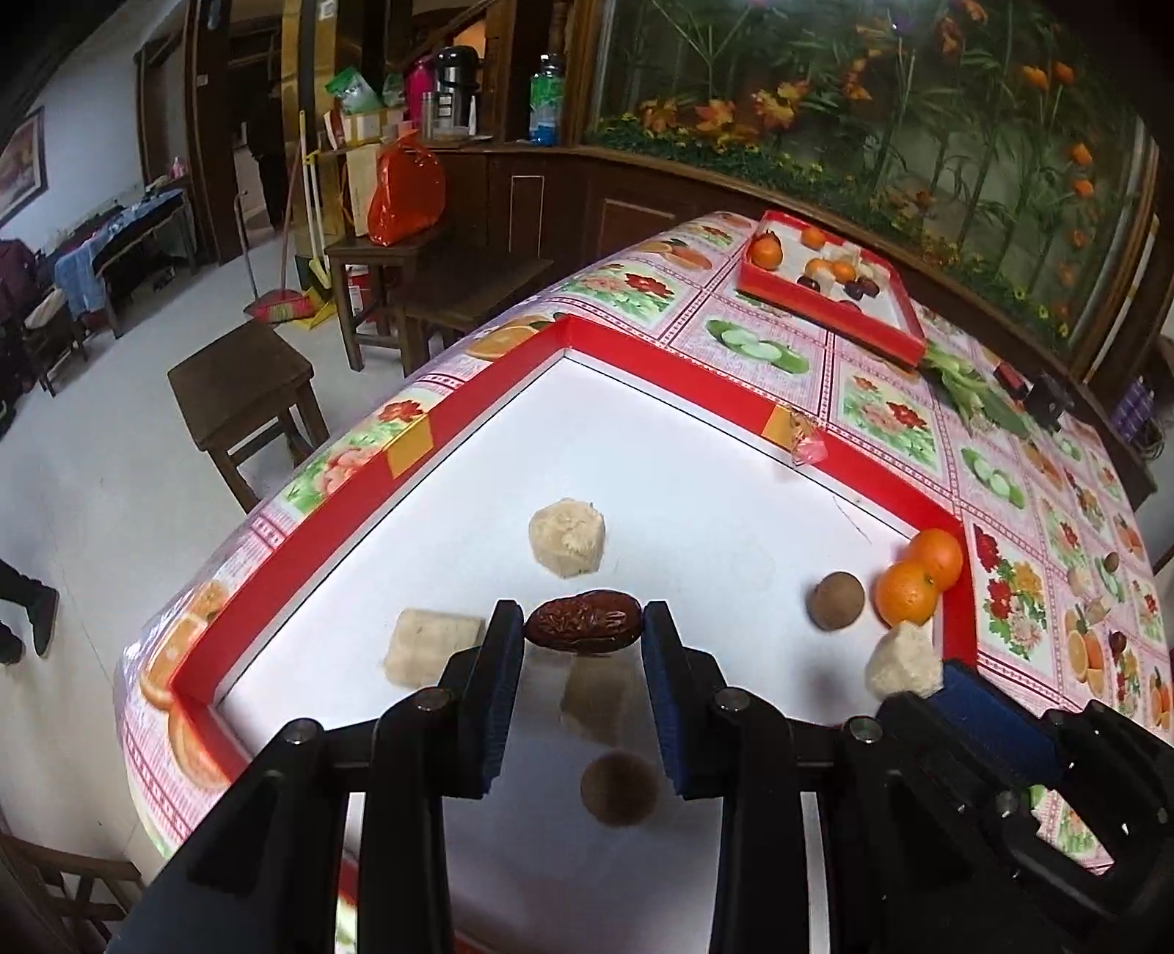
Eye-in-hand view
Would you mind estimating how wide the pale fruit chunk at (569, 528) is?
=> 2.5cm
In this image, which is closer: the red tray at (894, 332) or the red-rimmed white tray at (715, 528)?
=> The red-rimmed white tray
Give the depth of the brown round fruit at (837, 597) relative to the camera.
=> 14.2cm
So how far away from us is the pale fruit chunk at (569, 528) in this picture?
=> 15.0cm
